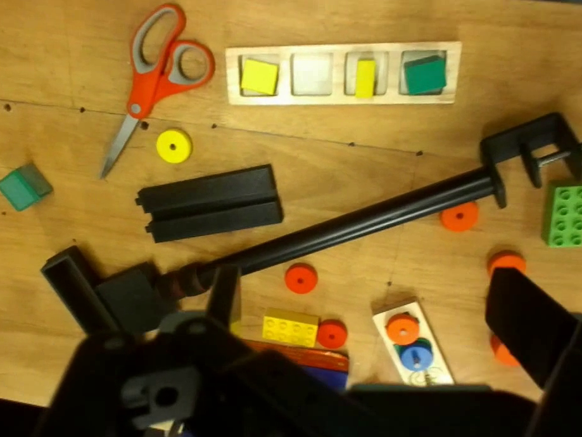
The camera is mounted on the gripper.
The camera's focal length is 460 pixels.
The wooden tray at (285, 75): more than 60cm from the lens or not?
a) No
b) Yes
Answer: a)
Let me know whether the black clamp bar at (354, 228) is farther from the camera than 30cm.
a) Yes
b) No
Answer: a)
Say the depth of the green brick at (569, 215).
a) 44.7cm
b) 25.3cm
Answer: a)
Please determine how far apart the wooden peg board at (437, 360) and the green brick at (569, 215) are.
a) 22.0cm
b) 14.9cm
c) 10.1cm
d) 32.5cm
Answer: a)
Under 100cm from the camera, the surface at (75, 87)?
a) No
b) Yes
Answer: b)
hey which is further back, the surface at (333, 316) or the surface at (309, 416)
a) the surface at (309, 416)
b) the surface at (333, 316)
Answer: b)
